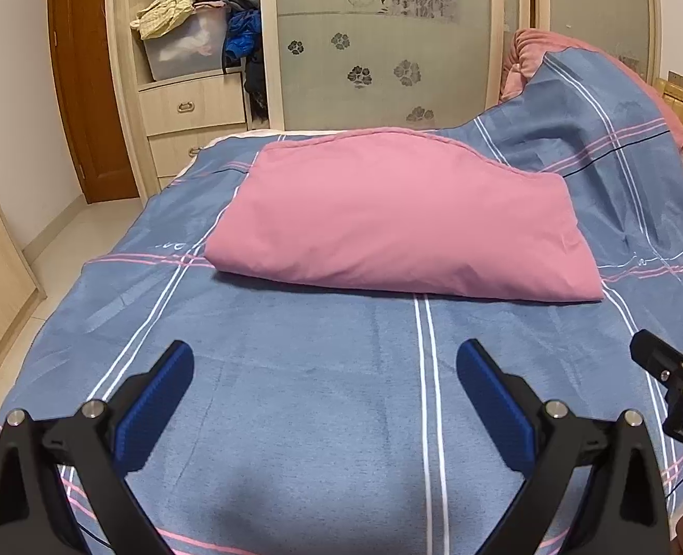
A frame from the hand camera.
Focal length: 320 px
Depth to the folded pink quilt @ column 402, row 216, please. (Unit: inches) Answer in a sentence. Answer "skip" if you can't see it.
I'd estimate 13.9 inches.
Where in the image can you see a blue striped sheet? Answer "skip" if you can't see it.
column 303, row 388
